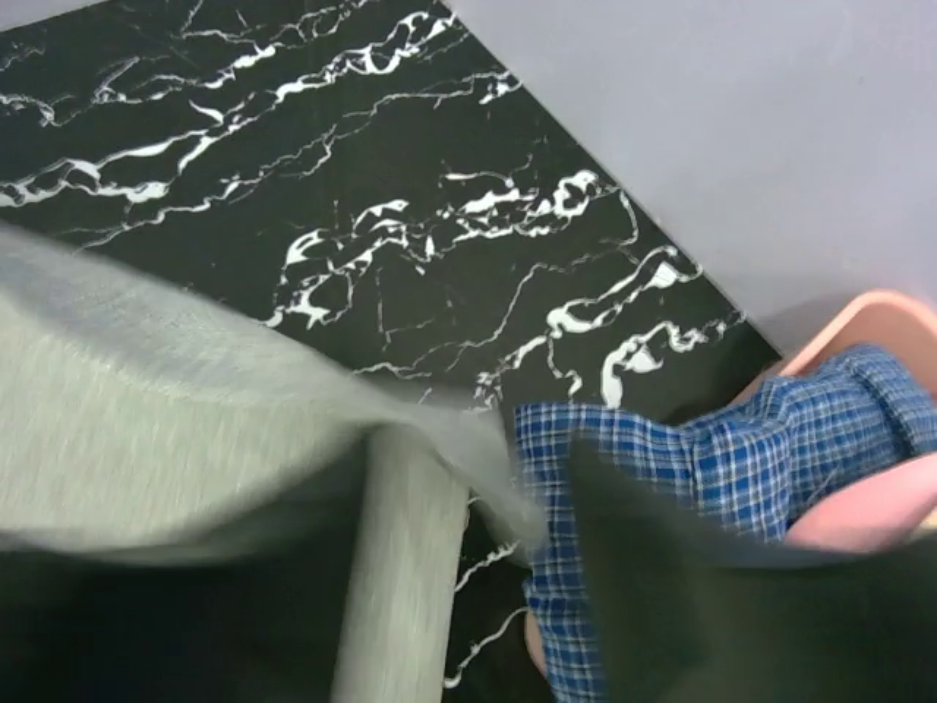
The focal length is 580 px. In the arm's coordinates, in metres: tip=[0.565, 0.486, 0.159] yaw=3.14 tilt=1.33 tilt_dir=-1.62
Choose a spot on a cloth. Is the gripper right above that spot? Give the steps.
Cloth: at (750, 465)
Going straight down, the gripper lands at: (415, 524)
Error right in the image ≈ 0.079 m
Error up in the image ≈ -0.006 m, ignoring height (the point only appears above the landing spot because of the viewpoint)
Image right, in the arm's axes = (cos(yaw), sin(yaw)) = (cos(3.14), sin(3.14)) = (-1.000, 0.002)
Image up, in the arm's axes = (-sin(yaw), cos(yaw)) = (-0.002, -1.000)
Move = error right · image right + error up · image up = 0.079 · (-1.000, 0.002) + (-0.006) · (-0.002, -1.000) = (-0.079, 0.006) m
Target = tip + move = (0.565, 0.486) + (-0.079, 0.006) = (0.486, 0.492) m
Length of the move = √((-0.079)² + 0.006²) = 0.079 m
Lined up (within 0.02 m)? 0.079 ≥ 0.02, so no
